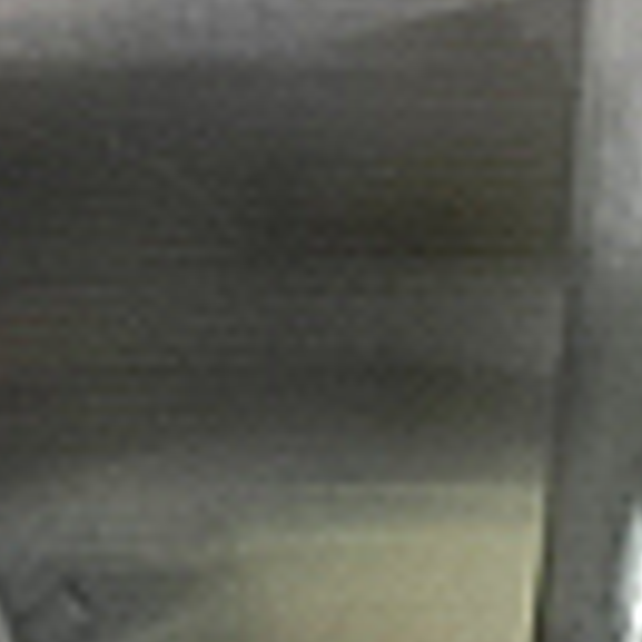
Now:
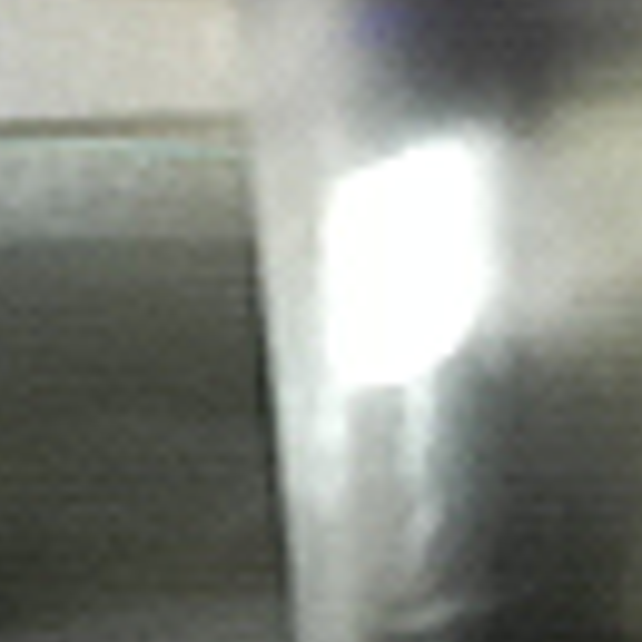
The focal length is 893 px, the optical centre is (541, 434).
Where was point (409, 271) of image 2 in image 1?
out of view
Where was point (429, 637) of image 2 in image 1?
moved
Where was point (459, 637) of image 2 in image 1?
moved
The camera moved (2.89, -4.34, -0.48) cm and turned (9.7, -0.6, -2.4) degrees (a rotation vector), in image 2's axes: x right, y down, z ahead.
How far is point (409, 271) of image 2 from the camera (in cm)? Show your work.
Match in image 1: out of view, so can't triangulate
Depth by eye ≈ 6.5 cm
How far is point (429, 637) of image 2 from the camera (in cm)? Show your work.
Match in image 1: it moved, so can't triangulate
Depth by eye ≈ 7.3 cm
